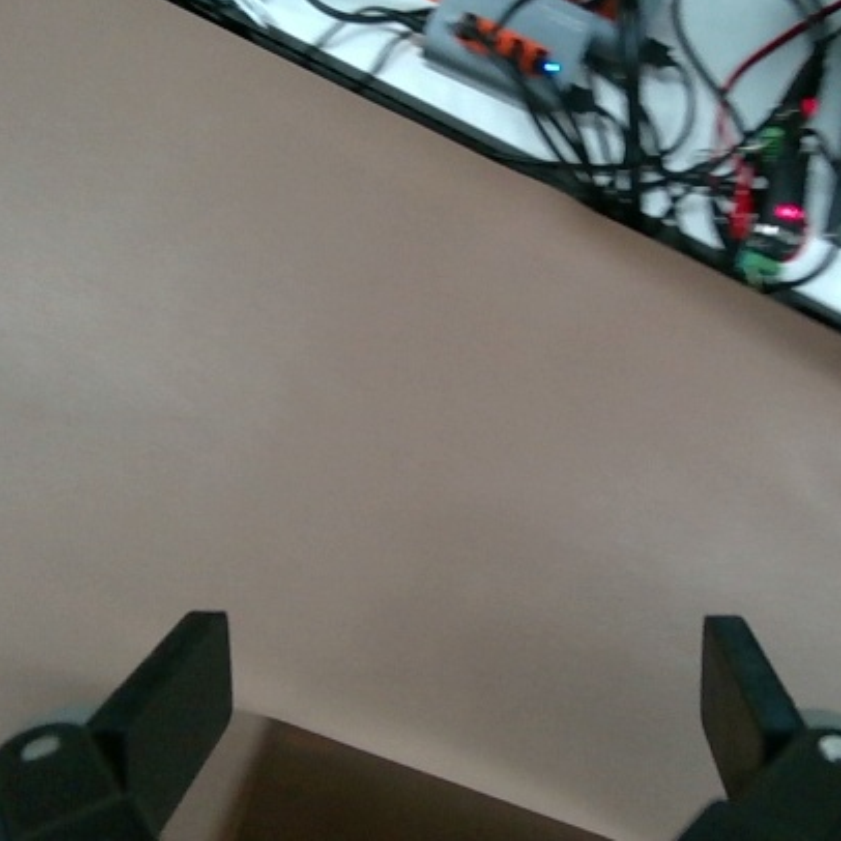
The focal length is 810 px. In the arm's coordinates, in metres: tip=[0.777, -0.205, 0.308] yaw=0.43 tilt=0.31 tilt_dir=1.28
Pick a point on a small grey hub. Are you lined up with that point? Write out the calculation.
Small grey hub: pixel (520, 30)
Going straight down, the gripper lands at: (388, 538)
Error right in the picture ≈ 0.077 m
Error up in the picture ≈ 0.305 m
Picture right, in the arm's axes = (cos(yaw), sin(yaw)) = (cos(0.43), sin(0.43)) = (0.909, 0.417)
Picture up, in the arm's axes = (-sin(yaw), cos(yaw)) = (-0.417, 0.909)
Move = error right × picture right + error up × picture up = 0.077 × (0.909, 0.417) + 0.305 × (-0.417, 0.909) = (-0.057, 0.309) m
New position = tip + move = (0.777, -0.205) + (-0.057, 0.309) = (0.720, 0.104) m
Distance to move = √((-0.057)² + 0.309²) = 0.314 m
Lined up (within 0.02 m)? 0.314 ≥ 0.02, so no
